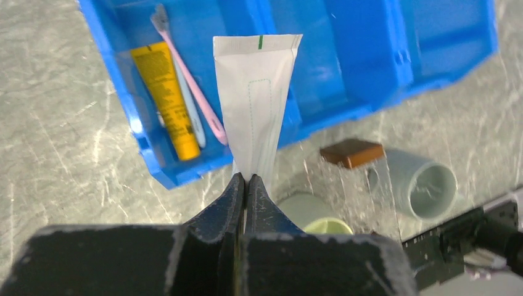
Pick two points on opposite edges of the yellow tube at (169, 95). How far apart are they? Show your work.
Real size ≈ 14.9 cm
Edges: (147, 46), (196, 156)
Size in pixels = sqrt((196 - 147)^2 + (156 - 46)^2) = 120 px
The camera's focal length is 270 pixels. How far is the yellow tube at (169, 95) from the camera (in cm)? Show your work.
Distance = focal length * real size / size in pixels = 270 * 14.9 / 120 = 33.5 cm
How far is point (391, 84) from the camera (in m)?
0.324
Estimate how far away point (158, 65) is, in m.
0.329
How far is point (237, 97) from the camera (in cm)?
12.0
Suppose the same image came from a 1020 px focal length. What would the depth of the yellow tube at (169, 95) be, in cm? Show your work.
Distance = focal length * real size / size in pixels = 1020 * 14.9 / 120 = 126.7 cm
